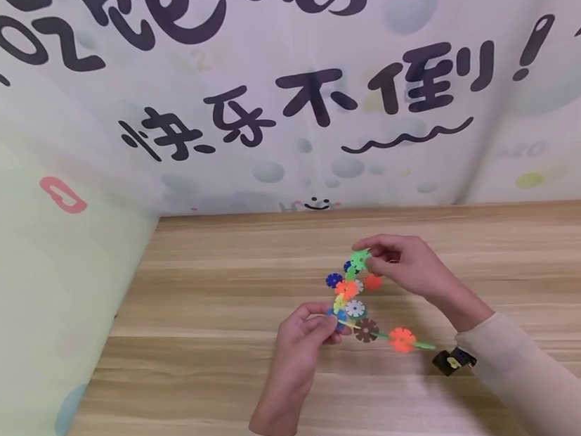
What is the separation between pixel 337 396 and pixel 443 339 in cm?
18.7

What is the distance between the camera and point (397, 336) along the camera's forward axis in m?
0.403

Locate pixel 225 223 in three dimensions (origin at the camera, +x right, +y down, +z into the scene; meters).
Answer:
(-0.146, 0.014, 0.760)

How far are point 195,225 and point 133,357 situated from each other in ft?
1.031

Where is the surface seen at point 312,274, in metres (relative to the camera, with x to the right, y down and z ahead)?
(0.042, 0.120, 0.637)

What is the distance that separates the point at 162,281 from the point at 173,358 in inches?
6.92

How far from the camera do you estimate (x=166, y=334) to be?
0.599m

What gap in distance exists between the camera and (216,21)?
40.7cm

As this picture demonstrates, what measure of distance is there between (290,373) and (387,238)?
0.226 m

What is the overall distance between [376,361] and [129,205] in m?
0.536

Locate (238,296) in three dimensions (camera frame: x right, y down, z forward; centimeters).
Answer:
(-9.7, 16.1, 62.4)

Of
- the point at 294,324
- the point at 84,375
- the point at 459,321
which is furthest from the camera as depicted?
the point at 84,375

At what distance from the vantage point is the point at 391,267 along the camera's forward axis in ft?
1.416

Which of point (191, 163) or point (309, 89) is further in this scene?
point (191, 163)

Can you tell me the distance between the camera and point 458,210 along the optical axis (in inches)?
27.43

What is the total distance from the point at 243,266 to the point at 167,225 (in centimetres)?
23.5

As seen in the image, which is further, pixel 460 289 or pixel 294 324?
pixel 294 324

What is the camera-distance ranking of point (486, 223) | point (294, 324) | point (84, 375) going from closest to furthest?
point (294, 324) < point (84, 375) < point (486, 223)

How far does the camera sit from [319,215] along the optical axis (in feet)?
2.406

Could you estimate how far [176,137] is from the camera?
1.802 feet

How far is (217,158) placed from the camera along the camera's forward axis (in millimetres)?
598

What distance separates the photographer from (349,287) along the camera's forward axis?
465 millimetres

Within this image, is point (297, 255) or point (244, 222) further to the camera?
point (244, 222)
